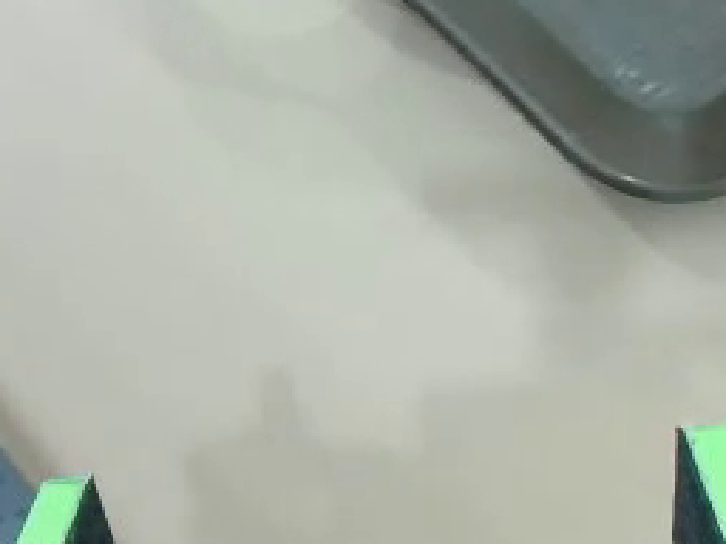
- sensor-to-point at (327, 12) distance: 26.1 cm.
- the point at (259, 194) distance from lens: 26.6 cm.
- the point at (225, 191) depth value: 26.8 cm.
